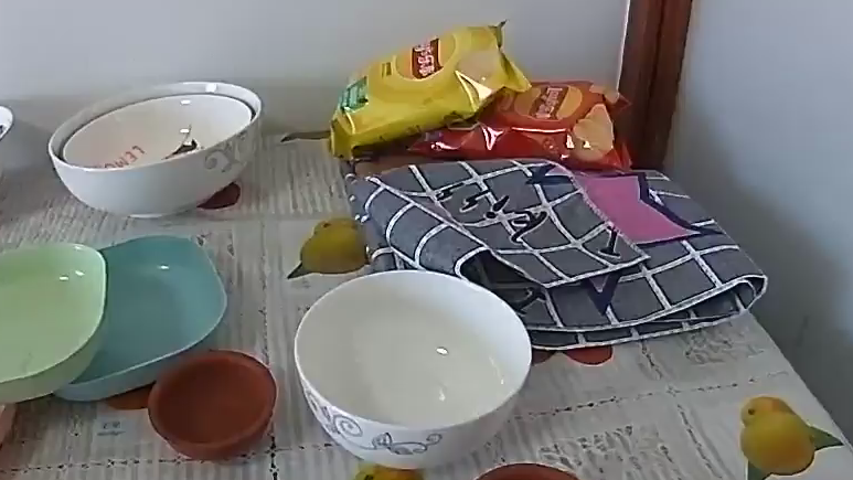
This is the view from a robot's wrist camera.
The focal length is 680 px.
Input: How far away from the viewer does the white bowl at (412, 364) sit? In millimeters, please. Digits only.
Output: 395
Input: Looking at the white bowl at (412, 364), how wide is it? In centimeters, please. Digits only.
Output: 11.9
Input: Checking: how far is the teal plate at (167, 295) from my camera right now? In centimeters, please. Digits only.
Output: 46.4
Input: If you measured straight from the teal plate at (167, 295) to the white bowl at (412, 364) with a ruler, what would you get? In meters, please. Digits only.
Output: 0.193
